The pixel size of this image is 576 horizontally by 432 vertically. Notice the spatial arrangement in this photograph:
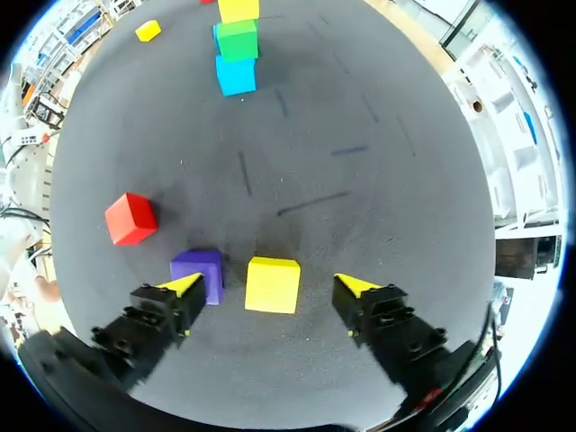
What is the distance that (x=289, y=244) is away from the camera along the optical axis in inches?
5.30

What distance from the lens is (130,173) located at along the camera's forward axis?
14.0 centimetres

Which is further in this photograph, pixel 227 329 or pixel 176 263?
pixel 227 329

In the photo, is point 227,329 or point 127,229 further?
point 227,329

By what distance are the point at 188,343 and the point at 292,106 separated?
228 millimetres

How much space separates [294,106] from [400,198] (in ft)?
0.396

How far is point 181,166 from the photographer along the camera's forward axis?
140 mm

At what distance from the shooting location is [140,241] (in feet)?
0.441

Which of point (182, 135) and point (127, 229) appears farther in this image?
point (182, 135)

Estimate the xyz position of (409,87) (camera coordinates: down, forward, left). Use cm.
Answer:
(-14.9, 15.2, -16.2)

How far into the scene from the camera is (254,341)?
127mm

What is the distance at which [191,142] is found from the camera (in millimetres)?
142

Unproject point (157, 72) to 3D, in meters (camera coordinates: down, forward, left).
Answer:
(-0.171, 0.154, 0.147)

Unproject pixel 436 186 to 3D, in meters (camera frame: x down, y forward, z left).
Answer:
(-0.023, 0.139, -0.160)

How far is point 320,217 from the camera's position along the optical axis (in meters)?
0.137

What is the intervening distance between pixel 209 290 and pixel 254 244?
46 millimetres

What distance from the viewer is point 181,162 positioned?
0.462ft

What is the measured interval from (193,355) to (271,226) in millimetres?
143

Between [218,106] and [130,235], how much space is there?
129 mm

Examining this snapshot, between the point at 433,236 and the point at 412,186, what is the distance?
0.053 m

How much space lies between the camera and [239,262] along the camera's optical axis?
0.437 ft
